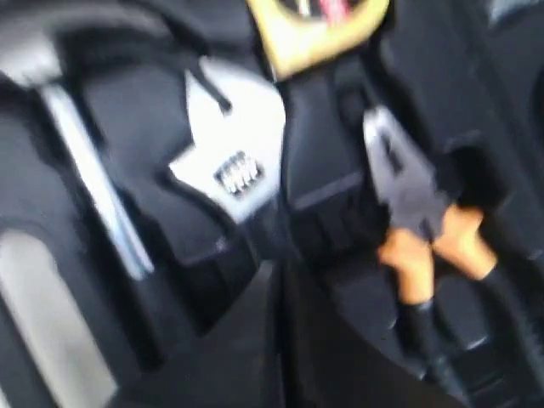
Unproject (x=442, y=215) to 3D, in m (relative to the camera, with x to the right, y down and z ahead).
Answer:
(0.069, 0.011, 0.170)

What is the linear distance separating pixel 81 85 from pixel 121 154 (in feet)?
0.096

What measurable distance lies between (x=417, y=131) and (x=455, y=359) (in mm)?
100

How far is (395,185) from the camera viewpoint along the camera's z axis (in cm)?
16.9

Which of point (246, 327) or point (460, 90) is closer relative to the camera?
point (246, 327)

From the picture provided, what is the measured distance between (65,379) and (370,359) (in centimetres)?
14.2

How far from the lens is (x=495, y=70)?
173 millimetres

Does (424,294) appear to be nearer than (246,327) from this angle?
No

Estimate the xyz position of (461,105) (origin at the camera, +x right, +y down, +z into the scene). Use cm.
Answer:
(7.7, -3.3, 17.1)

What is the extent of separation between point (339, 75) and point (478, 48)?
2.28 inches

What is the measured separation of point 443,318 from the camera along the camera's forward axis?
0.180 metres

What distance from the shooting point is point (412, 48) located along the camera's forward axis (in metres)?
0.169

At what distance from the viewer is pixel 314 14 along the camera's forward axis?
16.1 centimetres

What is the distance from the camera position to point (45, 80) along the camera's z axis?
15.6 centimetres

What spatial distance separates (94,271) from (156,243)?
0.025m

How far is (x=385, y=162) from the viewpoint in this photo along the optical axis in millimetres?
169

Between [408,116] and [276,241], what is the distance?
0.241 ft

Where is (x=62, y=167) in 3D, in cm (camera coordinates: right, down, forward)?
(-7.8, -0.7, 15.7)

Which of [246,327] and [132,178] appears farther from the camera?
[132,178]

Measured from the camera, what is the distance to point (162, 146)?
0.161 m

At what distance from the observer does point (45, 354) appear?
162 mm
